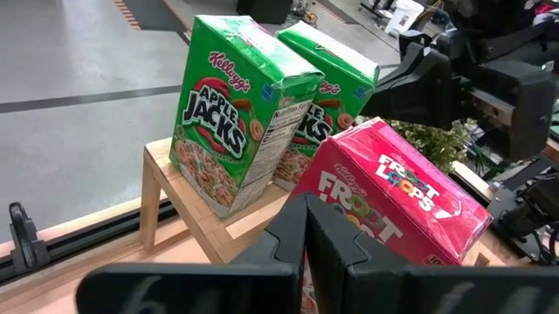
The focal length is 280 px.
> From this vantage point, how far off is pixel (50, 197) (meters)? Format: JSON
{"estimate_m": 1.188}
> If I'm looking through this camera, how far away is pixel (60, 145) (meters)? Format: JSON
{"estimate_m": 1.372}
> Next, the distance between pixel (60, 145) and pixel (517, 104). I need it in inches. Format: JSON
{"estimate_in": 67.6}
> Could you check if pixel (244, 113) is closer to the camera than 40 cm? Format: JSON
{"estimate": true}
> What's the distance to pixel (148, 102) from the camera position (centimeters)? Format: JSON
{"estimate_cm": 180.7}
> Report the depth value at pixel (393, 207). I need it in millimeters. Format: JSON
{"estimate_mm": 113}
